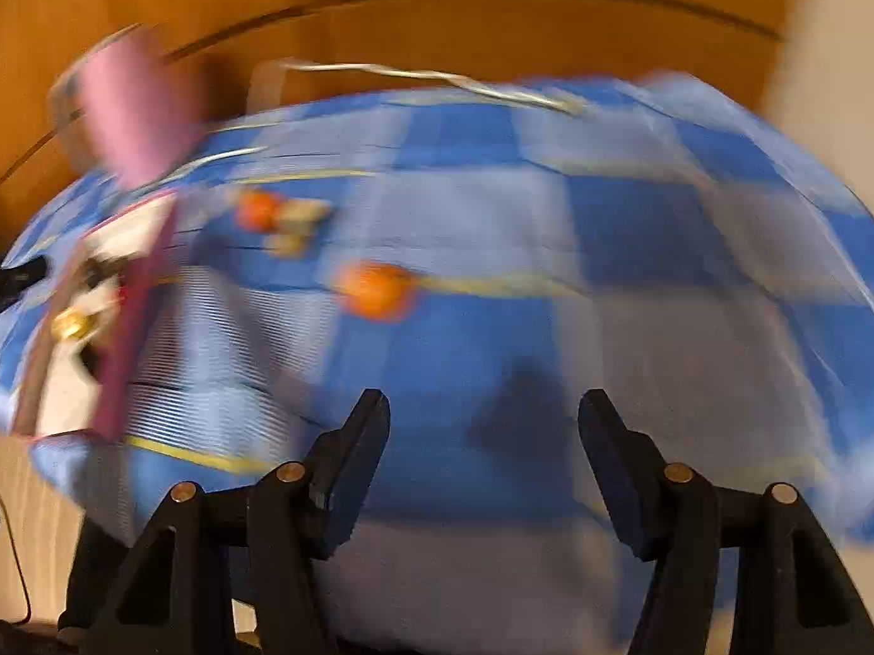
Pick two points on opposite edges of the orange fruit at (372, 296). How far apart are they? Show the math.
Actual size ≈ 3.7 cm
Endpoints: (368, 318), (380, 262)
Apparent size = sqrt((380 - 368)^2 + (318 - 262)^2) = 57 px
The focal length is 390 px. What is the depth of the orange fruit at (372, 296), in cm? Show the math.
Distance = focal length * actual size / apparent size = 390 * 3.7 / 57 = 25.3 cm
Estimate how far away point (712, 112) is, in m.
0.467
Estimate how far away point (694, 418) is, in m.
0.198
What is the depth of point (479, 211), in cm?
32.5
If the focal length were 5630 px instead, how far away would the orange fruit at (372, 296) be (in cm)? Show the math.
Distance = focal length * actual size / apparent size = 5630 * 3.7 / 57 = 365.5 cm
